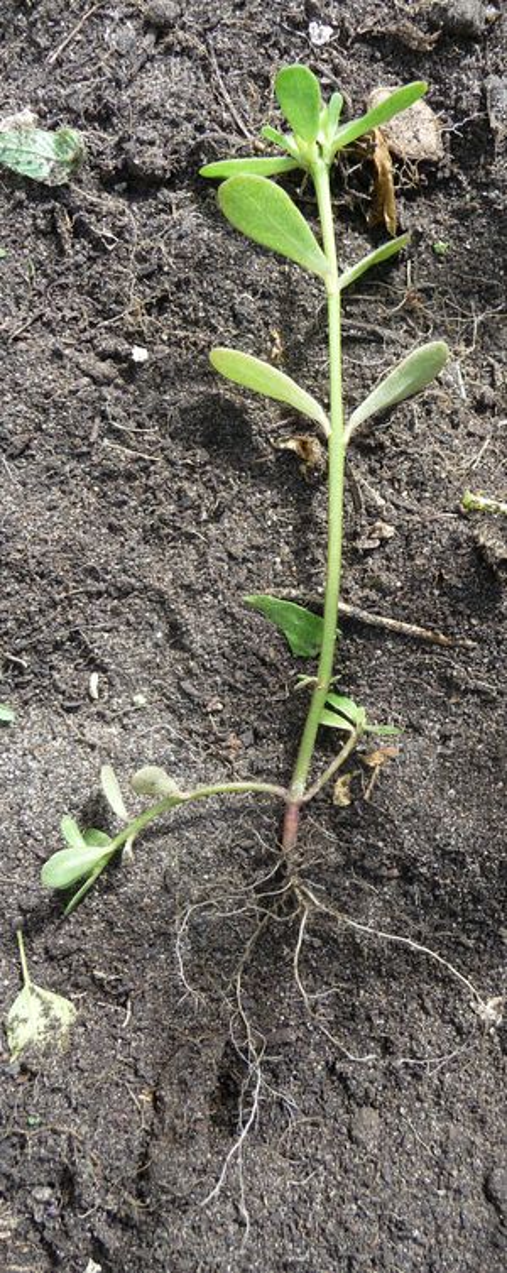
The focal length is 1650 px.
Determine the length of the twig at 384,621.
1. 1.1 cm
2. 4.0 cm
3. 2.0 cm
4. 0.5 cm
=> 2
Which object is longer along its longest side, the dried leaf at 382,185 or the plant stem at 335,509?
1. the dried leaf
2. the plant stem
=> 2
What would a ruler say the small stone at 411,131 is, lengthwise?
=> 2.0 cm
Planning a pinch grasp on the twig at 384,621: how wide is it?
=> 0.2 cm
